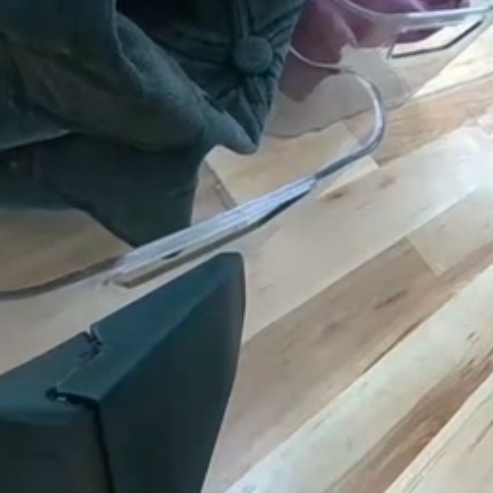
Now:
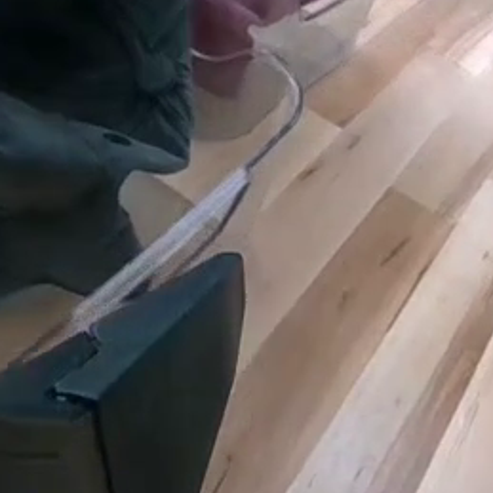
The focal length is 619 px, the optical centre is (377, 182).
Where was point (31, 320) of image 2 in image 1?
[38, 237]
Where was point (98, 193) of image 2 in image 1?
[188, 149]
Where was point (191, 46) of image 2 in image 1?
[290, 42]
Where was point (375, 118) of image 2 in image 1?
[411, 169]
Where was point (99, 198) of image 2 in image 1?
[187, 155]
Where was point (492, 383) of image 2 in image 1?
[441, 459]
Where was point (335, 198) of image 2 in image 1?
[353, 229]
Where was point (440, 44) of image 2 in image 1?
[489, 123]
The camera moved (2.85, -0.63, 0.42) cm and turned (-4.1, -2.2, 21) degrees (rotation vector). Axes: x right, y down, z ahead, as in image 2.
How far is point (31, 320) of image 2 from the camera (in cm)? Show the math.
In image 1: (38, 237)
Lens distortion: small
Without the rotation = (38, 237) rotated by (4.1, 2.2, -21) degrees = (104, 303)
Shift in x = 104 - 31 = 73 px
Pixels from centre = 104 - 377 = -273 px
Depth = (focal length × move right - pixels from centre × move ahead) / shift = (619 × 2.85 - (-273) × 0.42) / 73 = (1764.15 - (-114.66)) / 73 = 1878.81 / 73 = 25.7 cm
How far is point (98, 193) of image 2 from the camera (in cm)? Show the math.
In image 1: (188, 149)
Lens distortion: small
Without the rotation = (188, 149) rotated by (4.1, 2.2, -21) degrees = (206, 171)
Shift in x = 206 - 98 = 108 px
Pixels from centre = 206 - 377 = -171 px
Depth = (focal length × move right - pixels from centre × move ahead) / shift = (619 × 2.85 - (-171) × 0.42) / 108 = (1764.15 - (-71.82)) / 108 = 1835.97 / 108 = 17.0 cm
